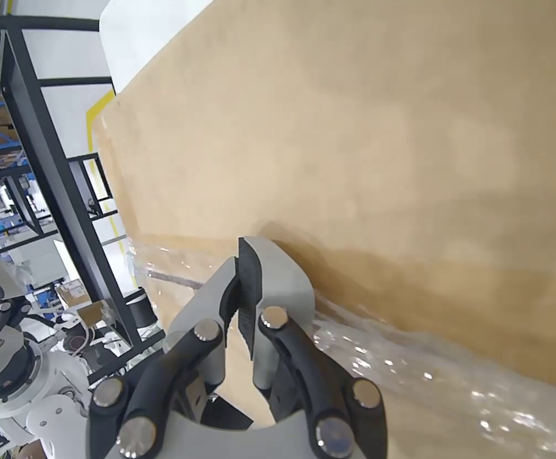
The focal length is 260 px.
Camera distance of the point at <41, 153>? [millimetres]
Roughly 590 mm.
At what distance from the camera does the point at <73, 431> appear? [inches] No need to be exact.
The depth is 11 in.
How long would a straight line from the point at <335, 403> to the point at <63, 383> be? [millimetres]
About 365 mm, straight-line.
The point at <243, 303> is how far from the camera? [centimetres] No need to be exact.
Roughly 11 cm from the viewpoint.
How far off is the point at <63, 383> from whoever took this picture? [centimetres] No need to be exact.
It's about 27 cm away.
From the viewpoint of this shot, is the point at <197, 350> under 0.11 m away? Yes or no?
Yes
